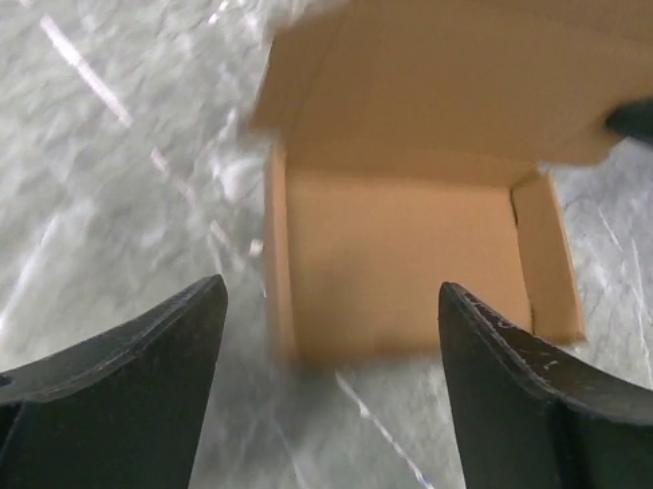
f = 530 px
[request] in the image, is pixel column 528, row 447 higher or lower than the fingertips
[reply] lower
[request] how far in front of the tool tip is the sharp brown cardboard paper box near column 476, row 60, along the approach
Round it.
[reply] approx. 8 cm
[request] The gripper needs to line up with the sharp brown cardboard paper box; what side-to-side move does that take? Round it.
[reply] 5 cm to the right
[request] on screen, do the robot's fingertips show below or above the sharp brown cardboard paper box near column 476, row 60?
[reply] below
